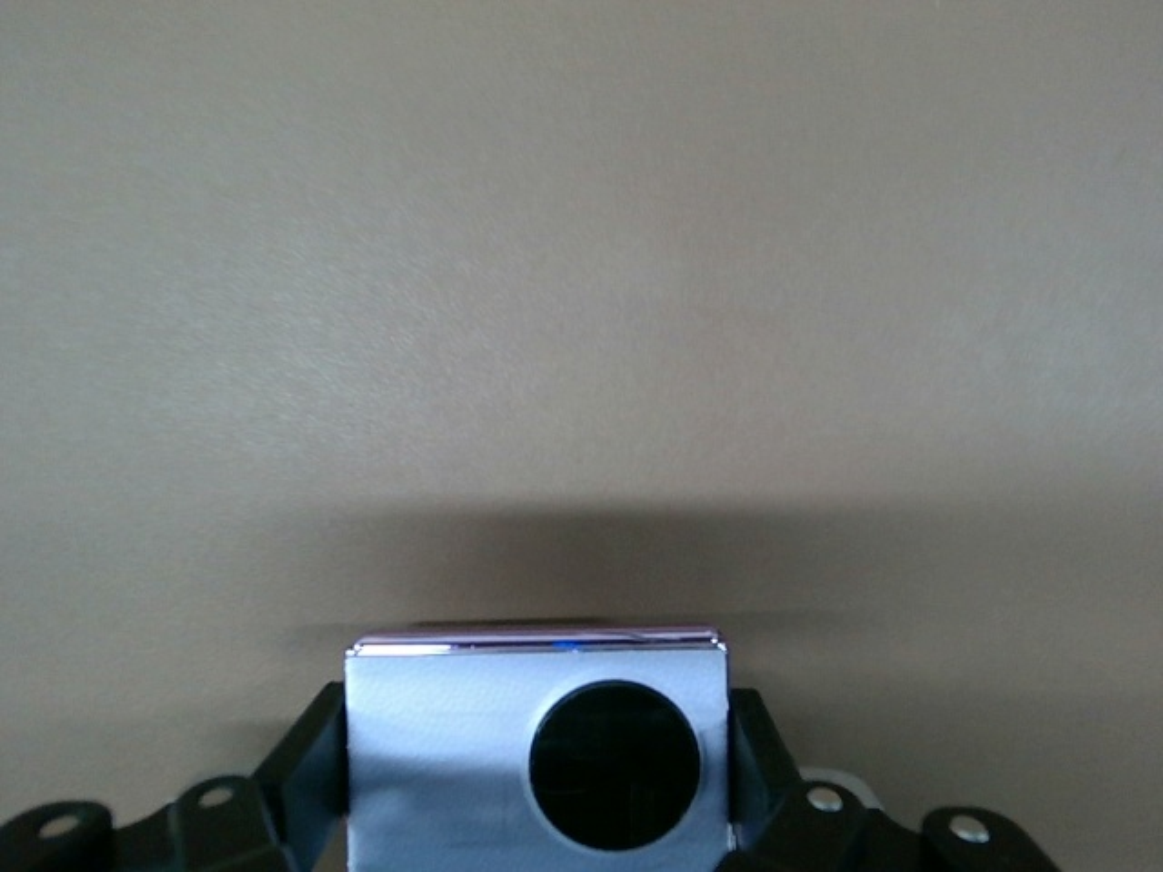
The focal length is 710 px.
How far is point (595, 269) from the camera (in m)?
0.168
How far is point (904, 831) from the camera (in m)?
0.107
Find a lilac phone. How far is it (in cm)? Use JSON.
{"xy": [538, 756], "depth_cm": 12.9}
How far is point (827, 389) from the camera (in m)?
0.174
